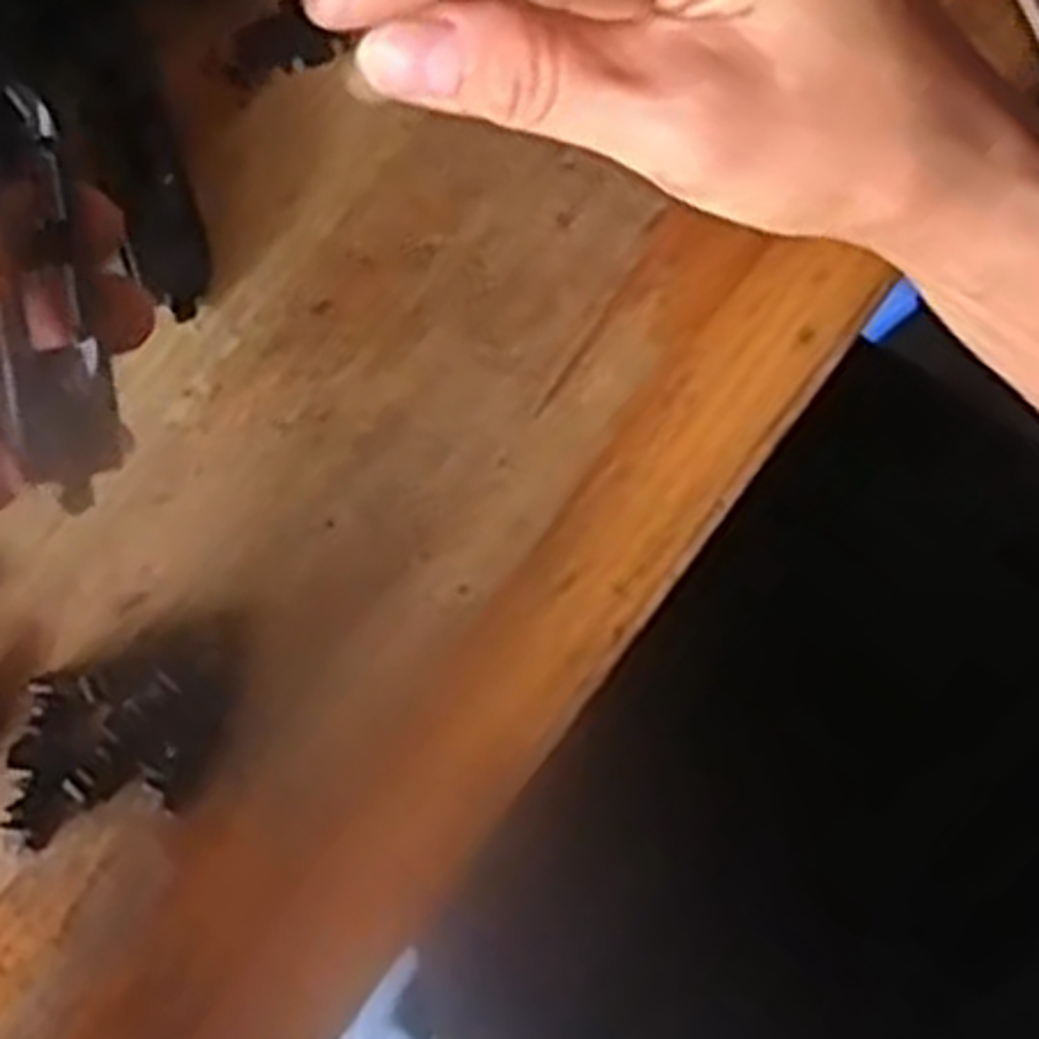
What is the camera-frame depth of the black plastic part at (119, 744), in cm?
32.2
